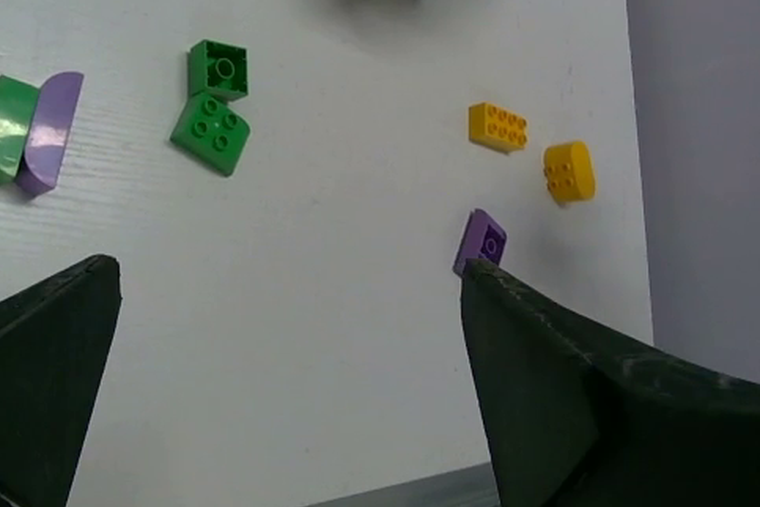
Which direction should a lid resting on the green lego at column 211, row 131 be shifted in the image to cover the yellow-orange lego at column 494, row 128 instead, right or left?
[A] left
[B] right
Answer: [B]
If the camera were focused on the yellow-orange lego at column 494, row 128, would switching to the purple lego at column 60, row 92 mean focusing farther away?
[A] yes
[B] no
Answer: [B]
Which way in the image would the green lego at column 211, row 131 need to slide to cover the yellow-orange lego at column 494, row 128, left or right?
[A] left
[B] right
Answer: [B]
Would it be correct to say the yellow-orange lego at column 494, row 128 sits farther from the lens than the green lego at column 211, row 131?
[A] yes
[B] no
Answer: [A]
To keep the purple lego at column 60, row 92 in the shot while discarding one half, left or right, which half goes?
[A] left
[B] right
Answer: [B]
